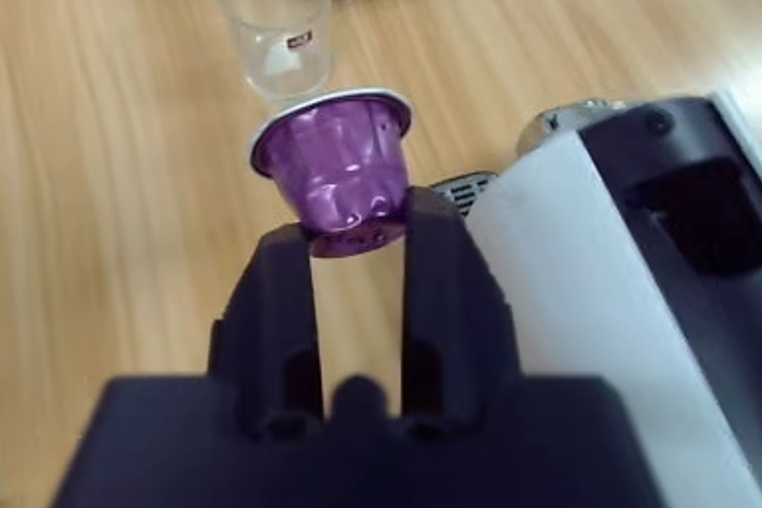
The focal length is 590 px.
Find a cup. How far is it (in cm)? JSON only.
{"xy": [294, 72], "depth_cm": 40.9}
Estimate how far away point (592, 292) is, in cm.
18.0
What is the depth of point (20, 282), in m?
0.39
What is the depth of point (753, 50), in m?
0.46
